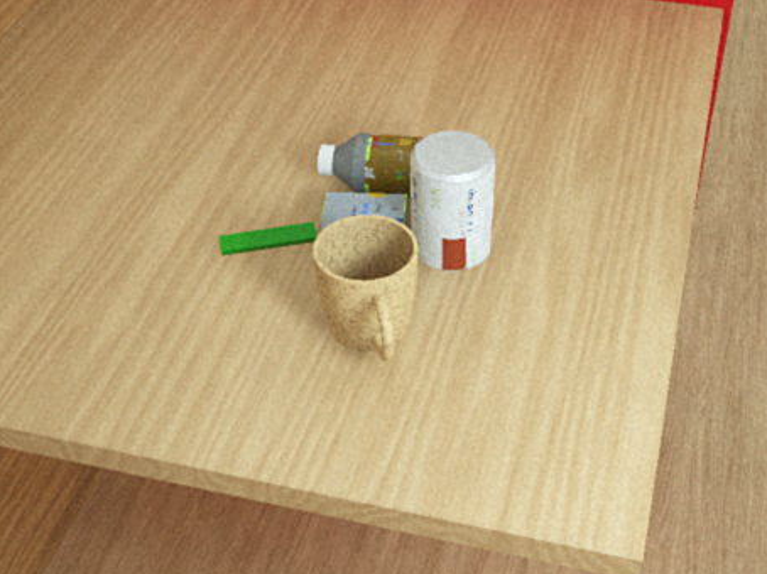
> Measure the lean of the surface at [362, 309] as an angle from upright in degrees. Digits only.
4
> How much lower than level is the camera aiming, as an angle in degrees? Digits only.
43
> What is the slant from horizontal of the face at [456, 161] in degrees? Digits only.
0
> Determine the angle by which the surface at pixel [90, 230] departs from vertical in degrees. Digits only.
90
